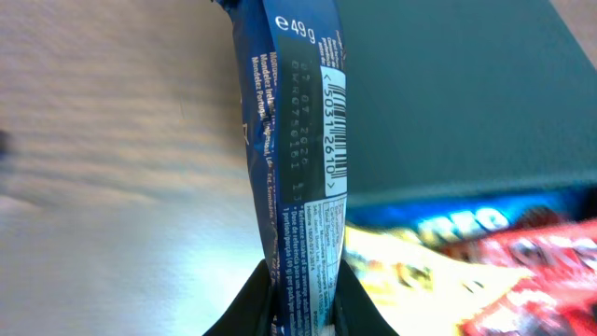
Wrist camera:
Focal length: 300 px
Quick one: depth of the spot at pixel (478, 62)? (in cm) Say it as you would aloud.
twenty centimetres

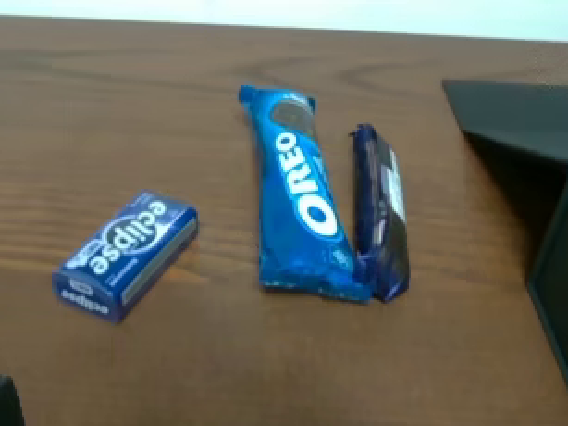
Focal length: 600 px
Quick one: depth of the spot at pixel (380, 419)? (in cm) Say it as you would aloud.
twenty-seven centimetres

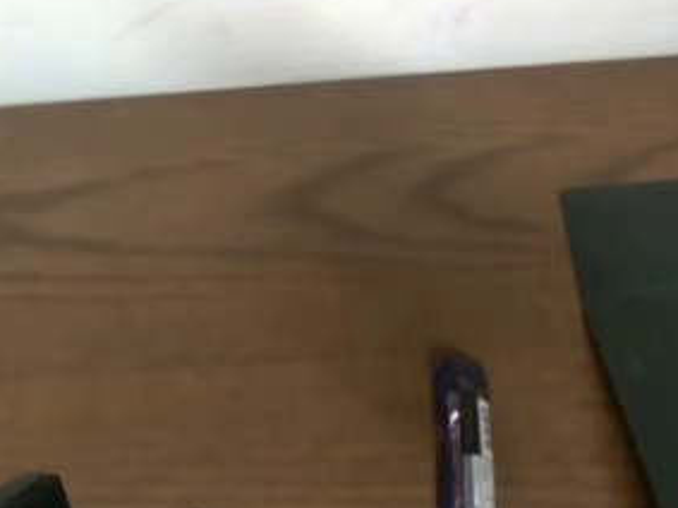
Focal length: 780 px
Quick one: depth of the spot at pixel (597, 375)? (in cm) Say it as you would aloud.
forty-two centimetres

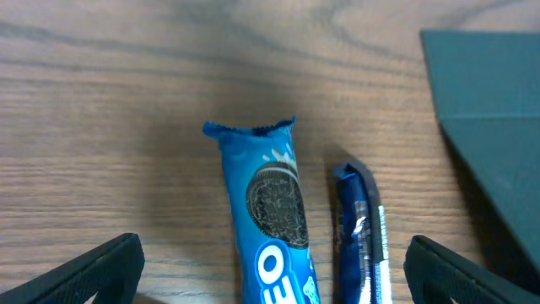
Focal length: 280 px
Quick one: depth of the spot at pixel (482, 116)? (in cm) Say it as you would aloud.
twenty-one centimetres

